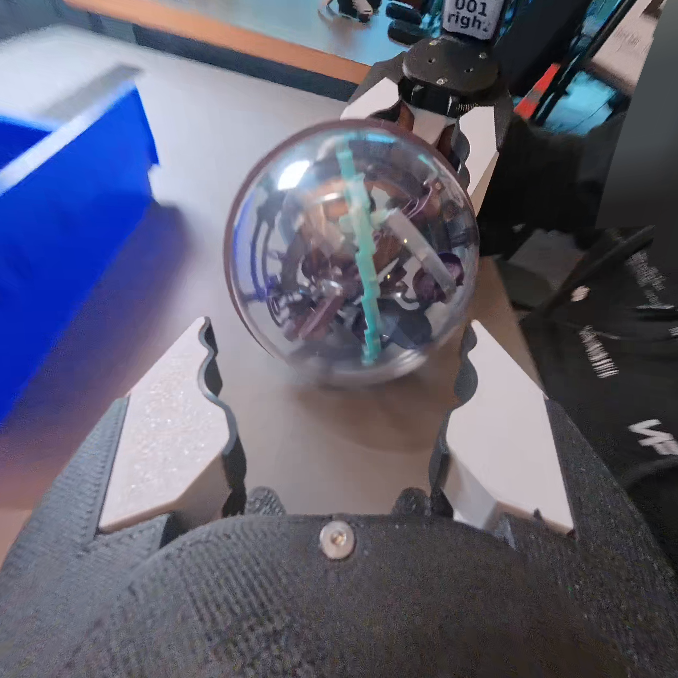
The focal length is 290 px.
The spot at [365, 510] has a depth from the camera of 0.19 meters.
Looking at the spot at [267, 397] and the spot at [53, 97], what sits nearer the lens is the spot at [267, 397].
Straight-line distance, the spot at [425, 422] to the spot at [551, 630]: 0.20 meters.
The photo places the spot at [551, 630] at a depth of 0.04 meters.
The depth of the spot at [215, 128] is 0.44 meters.
The camera sees the spot at [425, 422] at a depth of 0.24 meters.
In camera coordinates, the spot at [234, 313] has a depth of 0.26 meters.
